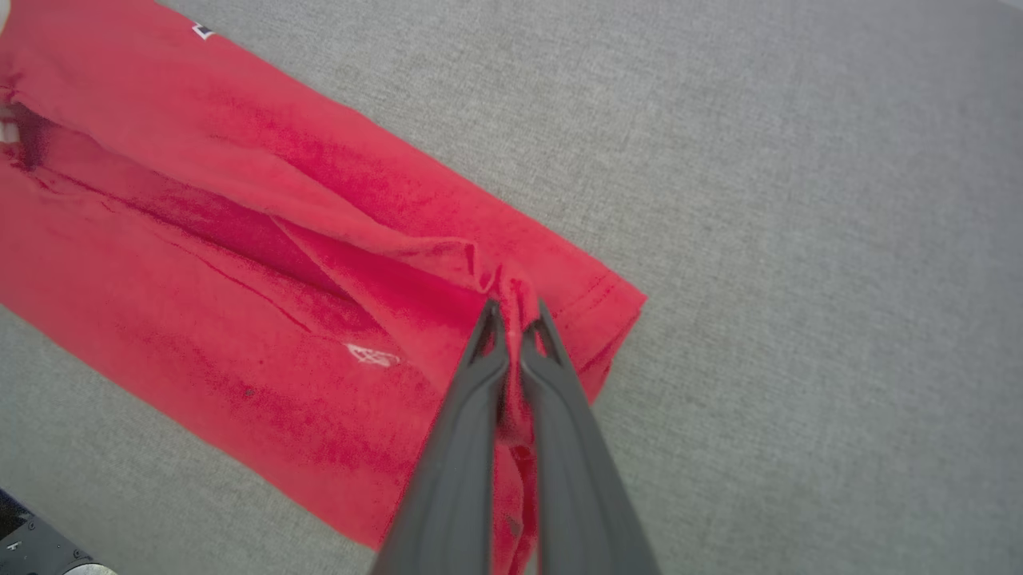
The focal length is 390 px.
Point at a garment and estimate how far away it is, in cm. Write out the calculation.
Pixel: (260, 262)
Edge pixels: (171, 417), (357, 113)
Span in the image = sqrt((357 - 171)^2 + (417 - 113)^2) = 356 px
True span: about 14.8 cm
Depth = focal length * true span / span in the image = 390 * 14.8 / 356 = 16.2 cm
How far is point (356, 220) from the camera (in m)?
0.149
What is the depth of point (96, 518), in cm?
15.1
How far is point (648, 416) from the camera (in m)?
0.146
